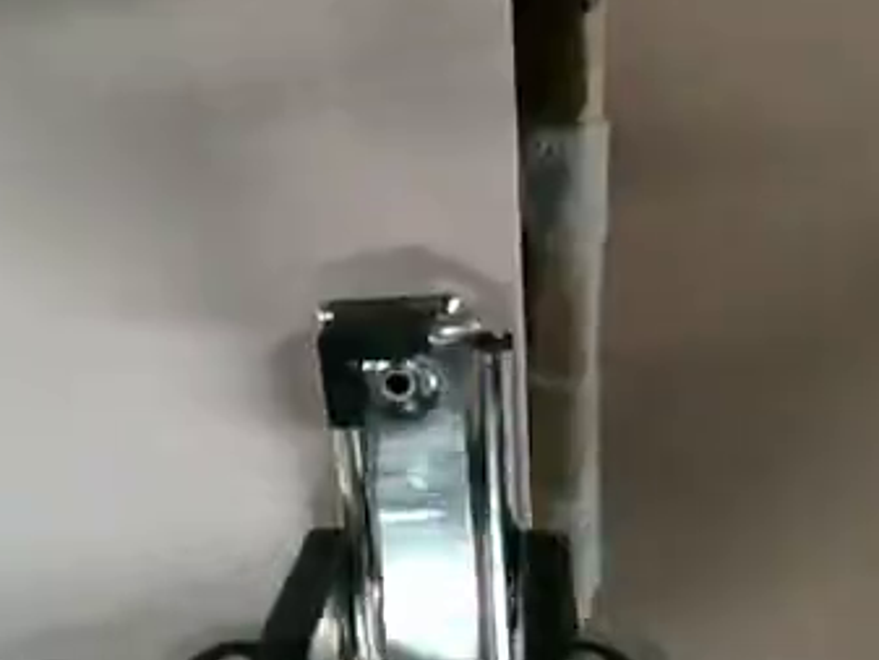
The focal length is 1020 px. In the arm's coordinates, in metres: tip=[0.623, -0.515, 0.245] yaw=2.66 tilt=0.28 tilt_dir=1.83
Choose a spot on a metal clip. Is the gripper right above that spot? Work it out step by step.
Metal clip: pixel (418, 379)
Going straight down, the gripper lands at: (441, 585)
Error right in the image ≈ -0.002 m
Error up in the image ≈ 0.035 m
Image right, in the arm's axes = (cos(yaw), sin(yaw)) = (cos(2.66), sin(2.66)) = (-0.886, 0.463)
Image up, in the arm's axes = (-sin(yaw), cos(yaw)) = (-0.463, -0.886)
Move = error right * image right + error up * image up = -0.002 * (-0.886, 0.463) + 0.035 * (-0.463, -0.886) = (-0.014, -0.032) m
New position = tip + move = (0.623, -0.515) + (-0.014, -0.032) = (0.609, -0.547) m
Distance to move = sqrt((-0.014)^2 + (-0.032)^2) = 0.035 m
Lined up (within 0.02 m)? 0.035 >= 0.02, so no
